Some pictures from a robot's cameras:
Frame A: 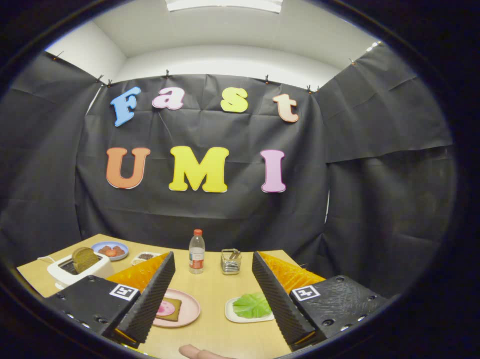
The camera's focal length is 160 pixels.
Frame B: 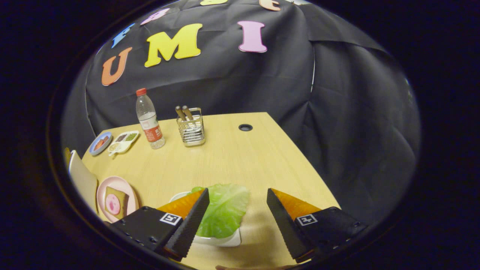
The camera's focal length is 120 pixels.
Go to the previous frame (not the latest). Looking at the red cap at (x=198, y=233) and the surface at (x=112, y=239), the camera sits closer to the red cap at (x=198, y=233).
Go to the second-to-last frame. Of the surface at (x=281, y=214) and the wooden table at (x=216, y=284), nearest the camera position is the wooden table at (x=216, y=284).
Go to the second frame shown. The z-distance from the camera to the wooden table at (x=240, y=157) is 13.3 inches.
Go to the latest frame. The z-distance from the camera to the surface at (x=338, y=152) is 20.3 inches.
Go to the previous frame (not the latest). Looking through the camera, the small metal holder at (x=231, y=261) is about 22.8 inches away.
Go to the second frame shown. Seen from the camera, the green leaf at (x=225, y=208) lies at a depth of 7.4 inches.
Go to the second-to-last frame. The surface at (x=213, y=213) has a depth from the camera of 37.2 inches.
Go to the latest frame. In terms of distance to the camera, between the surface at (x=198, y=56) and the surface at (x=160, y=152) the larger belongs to the surface at (x=198, y=56).
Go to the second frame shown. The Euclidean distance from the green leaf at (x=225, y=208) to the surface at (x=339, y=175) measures 26.6 inches.
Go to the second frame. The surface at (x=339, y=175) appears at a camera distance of 19.5 inches.
